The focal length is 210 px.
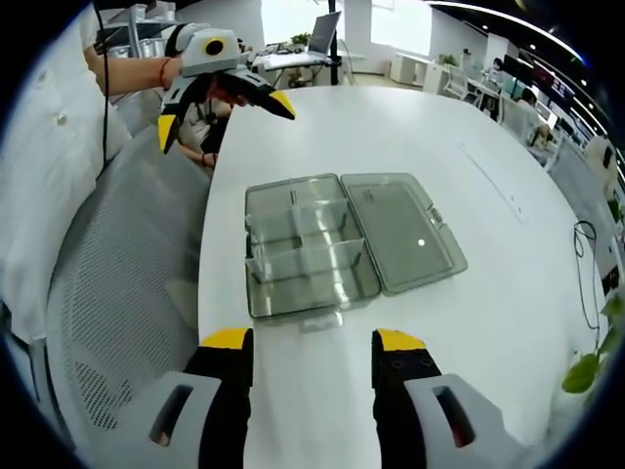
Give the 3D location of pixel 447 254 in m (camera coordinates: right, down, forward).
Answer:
(0.158, 0.018, 0.205)

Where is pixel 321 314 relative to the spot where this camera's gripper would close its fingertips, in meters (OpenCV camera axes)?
(0.003, -0.001, 0.034)

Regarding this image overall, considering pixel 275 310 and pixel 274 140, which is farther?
pixel 274 140

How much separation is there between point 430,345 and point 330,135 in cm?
40.6

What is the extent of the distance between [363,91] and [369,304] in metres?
0.73

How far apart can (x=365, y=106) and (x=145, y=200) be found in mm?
587

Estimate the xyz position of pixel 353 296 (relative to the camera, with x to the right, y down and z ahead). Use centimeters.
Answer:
(4.2, 6.0, 20.7)

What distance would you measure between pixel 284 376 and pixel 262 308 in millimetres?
75

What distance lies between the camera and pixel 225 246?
0.25 meters

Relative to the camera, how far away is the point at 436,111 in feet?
1.71

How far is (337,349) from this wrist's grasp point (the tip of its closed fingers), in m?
0.07

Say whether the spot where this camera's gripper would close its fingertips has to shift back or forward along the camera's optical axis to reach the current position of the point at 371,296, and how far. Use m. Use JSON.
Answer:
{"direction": "forward", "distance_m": 0.038}

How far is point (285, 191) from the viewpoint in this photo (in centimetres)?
25.4

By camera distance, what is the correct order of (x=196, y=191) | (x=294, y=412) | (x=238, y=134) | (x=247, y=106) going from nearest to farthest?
(x=294, y=412) < (x=196, y=191) < (x=238, y=134) < (x=247, y=106)

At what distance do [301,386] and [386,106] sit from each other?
0.69m

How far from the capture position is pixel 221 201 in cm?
29.7

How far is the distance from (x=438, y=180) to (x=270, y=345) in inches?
14.30

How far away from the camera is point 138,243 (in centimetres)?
18.6

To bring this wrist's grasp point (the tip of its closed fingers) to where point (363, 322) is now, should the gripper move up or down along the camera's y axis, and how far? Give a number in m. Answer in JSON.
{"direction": "down", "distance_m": 0.023}

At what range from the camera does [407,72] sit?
9.847 feet

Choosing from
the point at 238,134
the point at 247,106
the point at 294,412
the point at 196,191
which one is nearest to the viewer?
the point at 294,412

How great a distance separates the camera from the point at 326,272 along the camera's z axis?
224 millimetres

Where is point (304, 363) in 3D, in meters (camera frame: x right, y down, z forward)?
(-0.009, 0.120, 0.173)

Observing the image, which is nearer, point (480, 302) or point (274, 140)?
point (480, 302)

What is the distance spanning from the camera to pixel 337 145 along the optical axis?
37.0 centimetres

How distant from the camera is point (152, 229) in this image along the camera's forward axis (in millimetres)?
212

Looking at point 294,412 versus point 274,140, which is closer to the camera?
point 294,412
